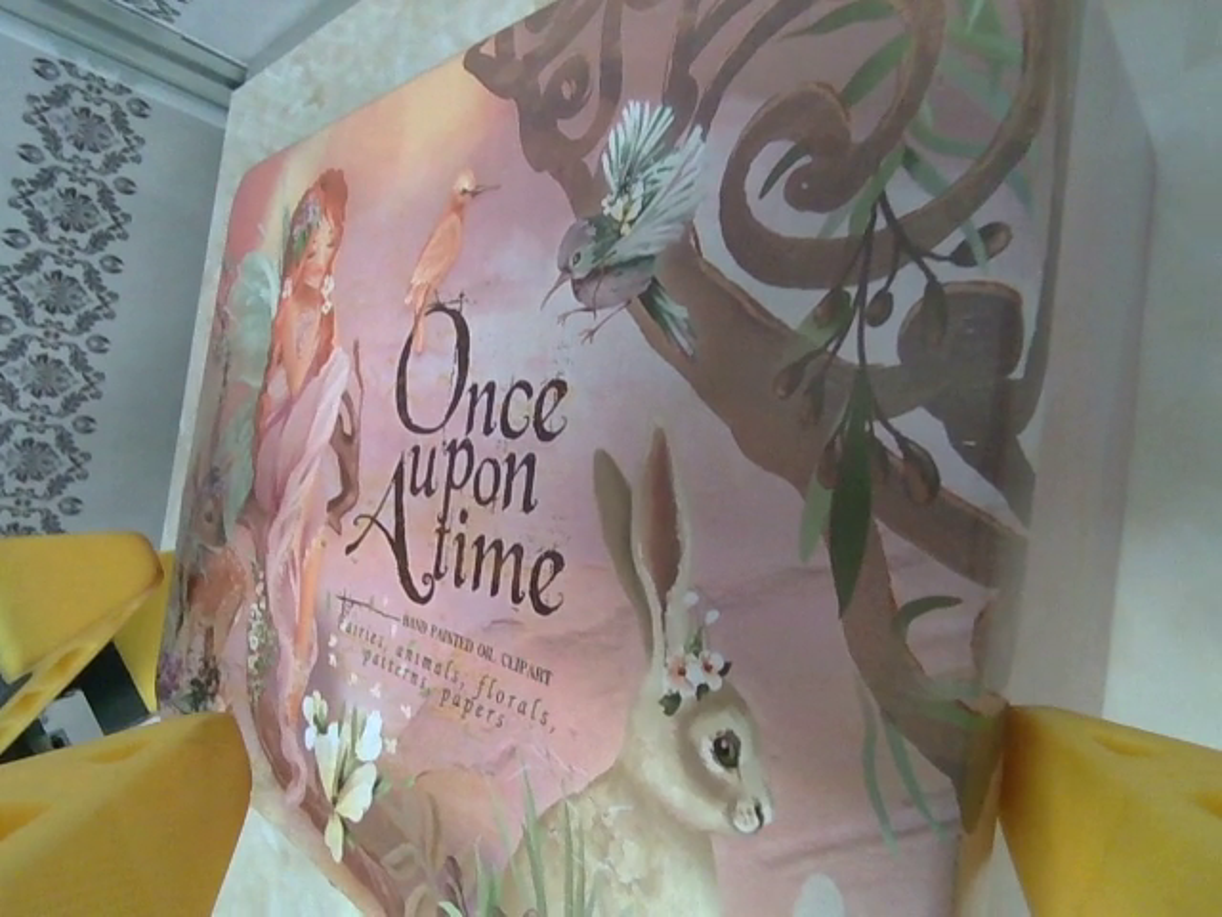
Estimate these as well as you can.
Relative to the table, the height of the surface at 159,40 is 4.0 cm.
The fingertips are 9.6 cm off the table.
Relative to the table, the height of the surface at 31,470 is 6.7 cm.
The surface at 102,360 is 3.6 cm above the table.
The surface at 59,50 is 9.0 cm above the table.
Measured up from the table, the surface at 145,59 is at 4.4 cm.
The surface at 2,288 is 9.8 cm above the table.
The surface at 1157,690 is 0.0 cm above the table.
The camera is 16.8 cm above the table.
